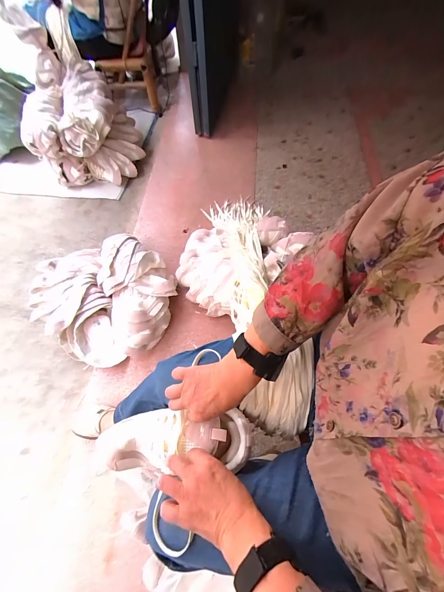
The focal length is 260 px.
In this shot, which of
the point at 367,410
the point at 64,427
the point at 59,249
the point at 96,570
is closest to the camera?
the point at 367,410

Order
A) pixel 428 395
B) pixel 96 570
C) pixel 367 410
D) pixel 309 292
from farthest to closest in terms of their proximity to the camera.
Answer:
pixel 96 570
pixel 309 292
pixel 367 410
pixel 428 395

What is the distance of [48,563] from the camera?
66.6 cm

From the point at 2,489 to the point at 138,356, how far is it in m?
0.526

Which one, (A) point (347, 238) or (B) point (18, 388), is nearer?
(A) point (347, 238)

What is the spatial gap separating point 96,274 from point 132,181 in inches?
24.04

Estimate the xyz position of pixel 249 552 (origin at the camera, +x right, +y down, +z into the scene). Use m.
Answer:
(0.027, 0.253, 0.261)

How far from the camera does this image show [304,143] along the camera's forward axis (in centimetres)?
140.6

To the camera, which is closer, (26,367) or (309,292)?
(309,292)

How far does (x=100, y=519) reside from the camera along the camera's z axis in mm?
698

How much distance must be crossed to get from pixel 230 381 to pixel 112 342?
0.643 metres

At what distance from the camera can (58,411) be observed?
0.833 m

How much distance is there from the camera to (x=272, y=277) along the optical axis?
0.846 meters

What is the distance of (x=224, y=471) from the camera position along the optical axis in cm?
32.9

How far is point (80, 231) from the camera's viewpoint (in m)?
1.149

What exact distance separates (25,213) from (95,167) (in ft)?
1.311

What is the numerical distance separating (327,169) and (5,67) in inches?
64.04

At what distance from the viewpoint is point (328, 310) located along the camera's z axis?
0.281 meters

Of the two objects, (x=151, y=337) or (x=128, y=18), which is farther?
(x=128, y=18)

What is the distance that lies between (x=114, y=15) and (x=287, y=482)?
5.781ft

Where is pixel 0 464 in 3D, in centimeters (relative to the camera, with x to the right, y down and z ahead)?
(-66.7, 50.8, 79.9)

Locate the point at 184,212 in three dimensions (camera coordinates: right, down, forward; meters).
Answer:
(-0.164, -0.372, 1.174)

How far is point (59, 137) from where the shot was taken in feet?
3.527
